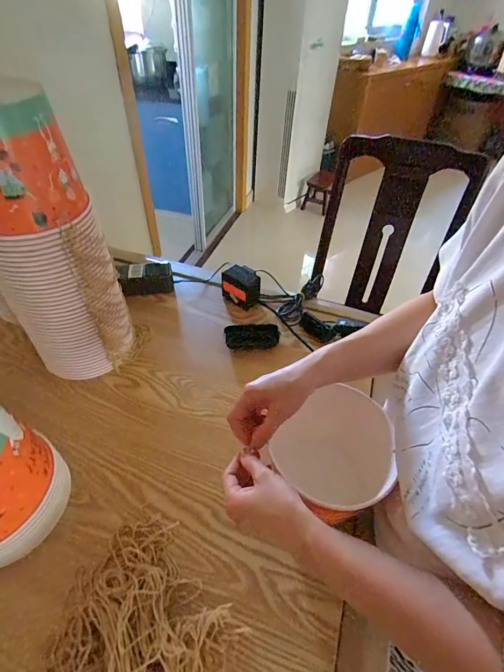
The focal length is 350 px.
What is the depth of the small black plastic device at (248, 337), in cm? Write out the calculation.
Opposite edges: (224, 337), (280, 336)
Actual size ≈ 11.1 cm
Size in the image = √((280 − 224)² + (337 − 336)²) = 56 px
Distance from the camera = focal length × actual size ÷ size in the image = 350 × 11.1 ÷ 56 = 69.4 cm
